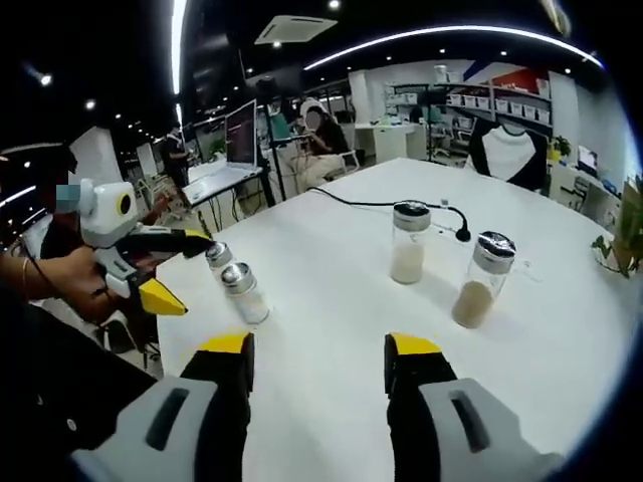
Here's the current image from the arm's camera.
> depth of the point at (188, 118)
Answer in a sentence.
As far as I can tell, the point at (188, 118) is 3.84 metres from the camera.
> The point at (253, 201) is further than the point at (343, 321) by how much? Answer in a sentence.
Relative to the camera, the point at (253, 201) is deeper than the point at (343, 321) by 2.43 metres.
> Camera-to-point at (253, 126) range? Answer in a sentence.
Along the camera's viewing axis, the point at (253, 126) is 0.60 metres out.
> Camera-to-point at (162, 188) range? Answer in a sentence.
The distance from the camera to the point at (162, 188) is 3.04 metres.
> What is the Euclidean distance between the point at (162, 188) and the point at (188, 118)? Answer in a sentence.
The straight-line distance between the point at (162, 188) and the point at (188, 118) is 2.20 metres.
